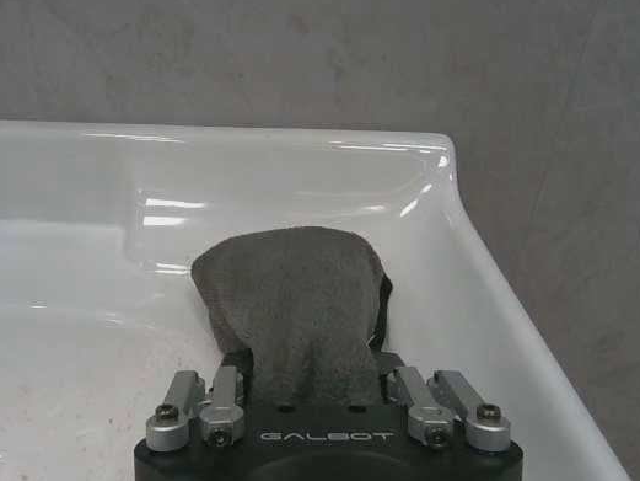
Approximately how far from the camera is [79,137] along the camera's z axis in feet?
1.053

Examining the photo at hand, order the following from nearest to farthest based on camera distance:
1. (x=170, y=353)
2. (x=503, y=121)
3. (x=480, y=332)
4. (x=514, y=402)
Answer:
1. (x=514, y=402)
2. (x=480, y=332)
3. (x=170, y=353)
4. (x=503, y=121)

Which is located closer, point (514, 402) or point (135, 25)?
point (514, 402)

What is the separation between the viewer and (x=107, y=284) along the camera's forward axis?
29.3 cm

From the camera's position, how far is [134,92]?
32.6 centimetres

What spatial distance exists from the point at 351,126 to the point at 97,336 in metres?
0.218

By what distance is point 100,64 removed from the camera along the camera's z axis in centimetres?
31.6

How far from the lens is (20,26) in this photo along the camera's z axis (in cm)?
30.2

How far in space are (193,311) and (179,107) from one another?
0.491ft

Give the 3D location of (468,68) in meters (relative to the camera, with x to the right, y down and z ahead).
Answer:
(0.099, -0.115, 0.330)

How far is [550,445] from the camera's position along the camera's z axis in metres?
0.167

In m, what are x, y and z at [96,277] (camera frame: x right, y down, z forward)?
(-0.143, 0.024, 0.298)

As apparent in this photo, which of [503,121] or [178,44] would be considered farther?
[503,121]

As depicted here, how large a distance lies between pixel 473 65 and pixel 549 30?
50 mm

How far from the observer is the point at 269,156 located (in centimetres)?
32.7

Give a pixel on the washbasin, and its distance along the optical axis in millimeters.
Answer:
(488, 310), 233 millimeters

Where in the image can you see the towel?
(291, 304)

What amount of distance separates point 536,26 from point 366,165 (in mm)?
138

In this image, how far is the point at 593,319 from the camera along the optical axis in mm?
442
